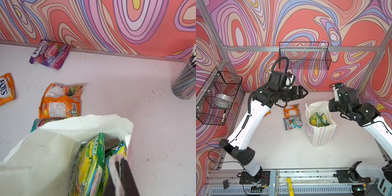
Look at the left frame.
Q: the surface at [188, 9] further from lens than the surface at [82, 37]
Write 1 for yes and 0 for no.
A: 0
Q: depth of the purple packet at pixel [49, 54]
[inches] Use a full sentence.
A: The estimated depth of the purple packet at pixel [49, 54] from the camera is 23.5 inches.
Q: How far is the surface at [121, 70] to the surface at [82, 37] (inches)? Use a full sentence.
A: The distance from the surface at [121, 70] to the surface at [82, 37] is 9.2 inches.
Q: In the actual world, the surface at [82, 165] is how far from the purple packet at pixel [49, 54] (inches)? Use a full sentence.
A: The distance separating the surface at [82, 165] and the purple packet at pixel [49, 54] is roughly 18.9 inches.
